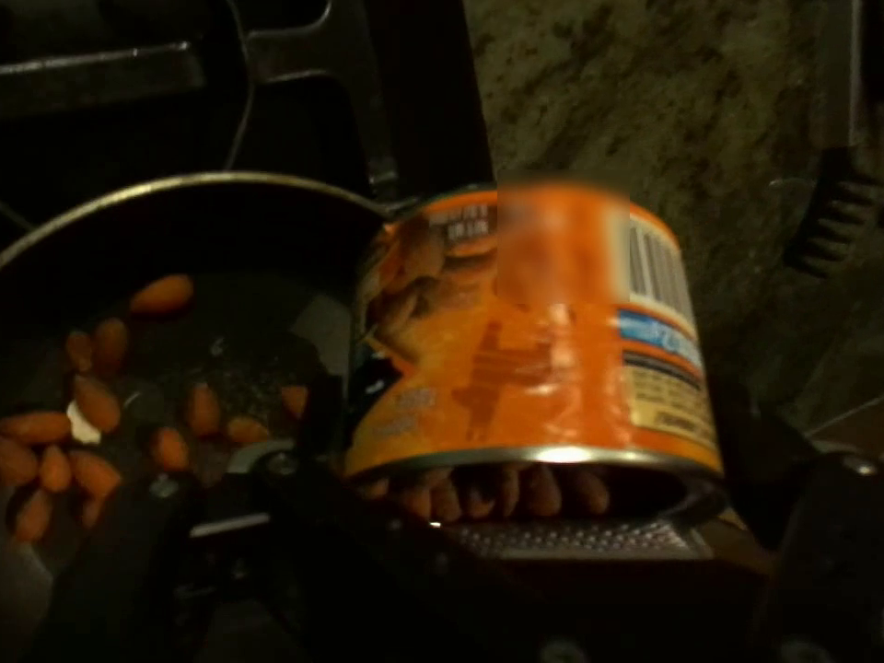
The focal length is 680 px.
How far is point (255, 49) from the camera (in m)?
0.257
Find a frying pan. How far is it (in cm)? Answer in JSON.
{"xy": [268, 233], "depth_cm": 22.5}
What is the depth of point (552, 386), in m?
0.122
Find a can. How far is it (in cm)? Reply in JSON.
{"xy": [529, 365], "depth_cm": 12.4}
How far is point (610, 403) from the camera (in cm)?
12.2
